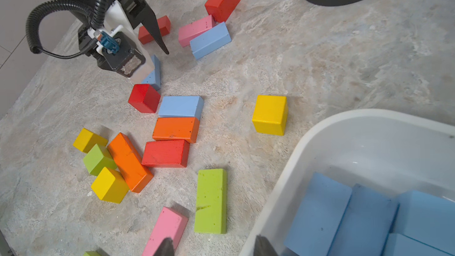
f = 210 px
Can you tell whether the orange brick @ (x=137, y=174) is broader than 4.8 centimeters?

No

